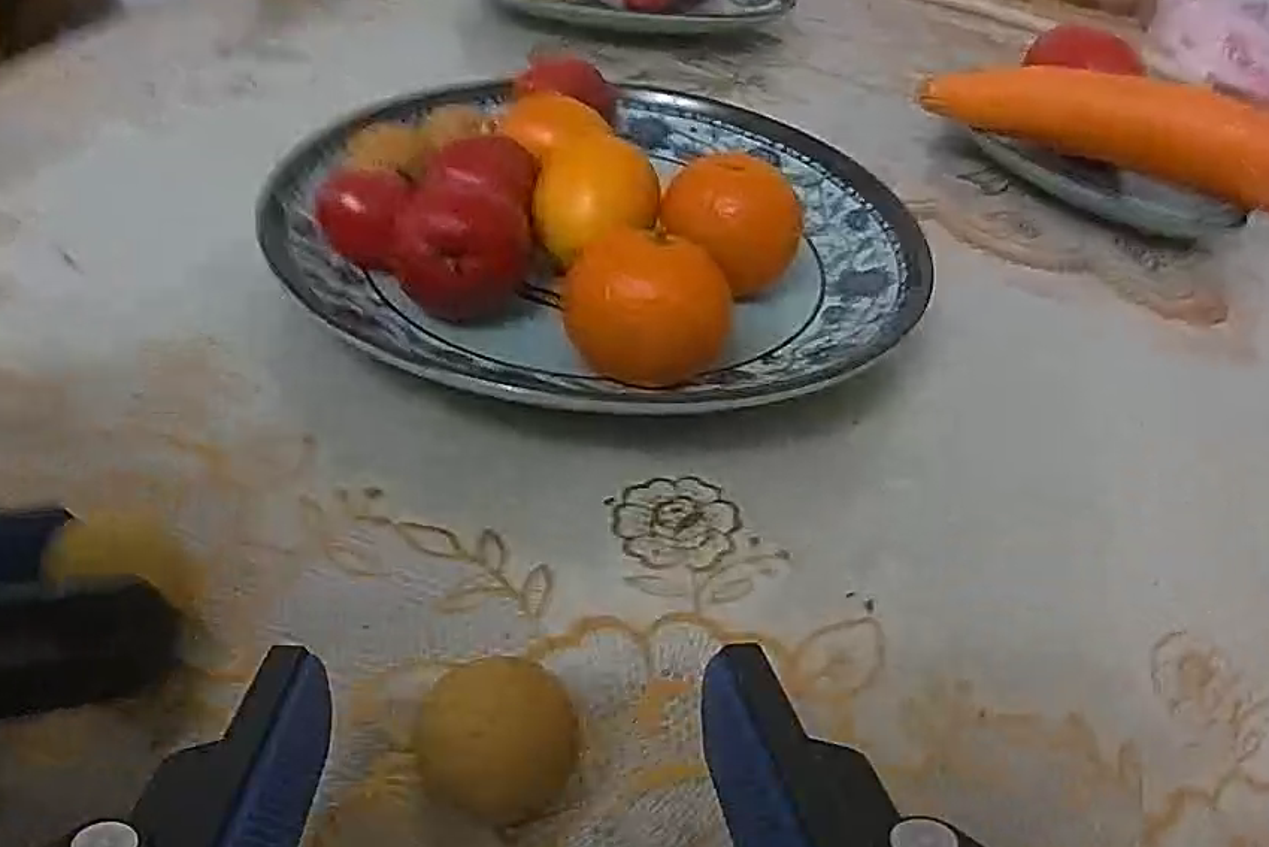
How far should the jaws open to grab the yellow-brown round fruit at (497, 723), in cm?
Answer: 2.2 cm
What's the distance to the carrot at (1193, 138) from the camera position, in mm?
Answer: 266 mm
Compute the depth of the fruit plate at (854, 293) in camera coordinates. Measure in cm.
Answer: 22.1 cm
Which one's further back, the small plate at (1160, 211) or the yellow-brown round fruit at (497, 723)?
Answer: the small plate
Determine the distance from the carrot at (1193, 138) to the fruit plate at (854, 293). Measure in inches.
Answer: 7.5 in
